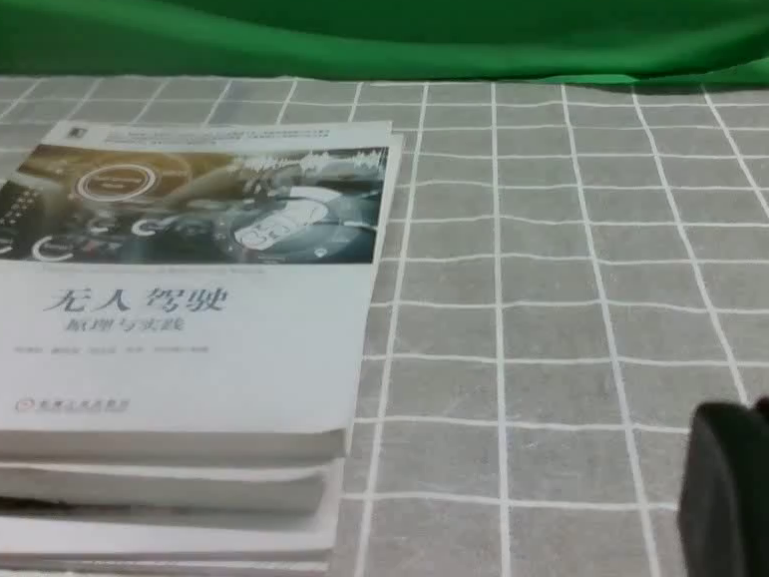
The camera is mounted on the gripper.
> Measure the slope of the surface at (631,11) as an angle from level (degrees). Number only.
87
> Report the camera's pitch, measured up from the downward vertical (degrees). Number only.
55
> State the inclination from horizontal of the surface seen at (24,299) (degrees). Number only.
2
